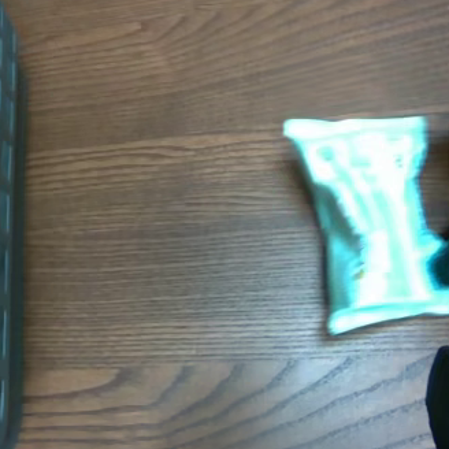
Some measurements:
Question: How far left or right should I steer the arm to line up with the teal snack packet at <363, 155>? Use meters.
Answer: right by 0.105 m

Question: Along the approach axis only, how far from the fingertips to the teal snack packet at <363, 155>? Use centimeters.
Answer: 18.2 cm

